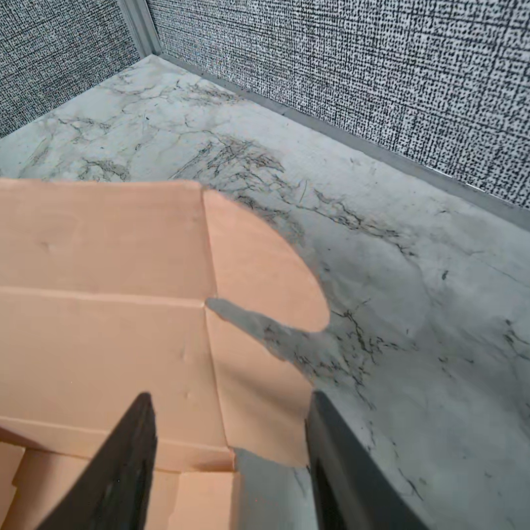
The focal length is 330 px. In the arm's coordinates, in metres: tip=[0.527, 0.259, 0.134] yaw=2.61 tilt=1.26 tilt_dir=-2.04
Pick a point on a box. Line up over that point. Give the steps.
Box: at (24, 294)
Spot straight below the gripper: (275, 487)
Offset right in the picture ≈ -0.064 m
Offset up in the picture ≈ 0.032 m
Picture right, in the arm's axes = (cos(yaw), sin(yaw)) = (cos(2.61), sin(2.61)) = (-0.862, 0.507)
Picture up, in the arm's axes = (-sin(yaw), cos(yaw)) = (-0.507, -0.862)
Move = offset right · picture right + offset up · picture up = -0.064 · (-0.862, 0.507) + 0.032 · (-0.507, -0.862) = (0.039, -0.060) m
Goal = tip + move = (0.527, 0.259) + (0.039, -0.060) = (0.566, 0.199) m
Length of the move = √(0.039² + (-0.060)²) = 0.072 m
Lined up already (within 0.02 m)? 0.072 ≥ 0.02, so no
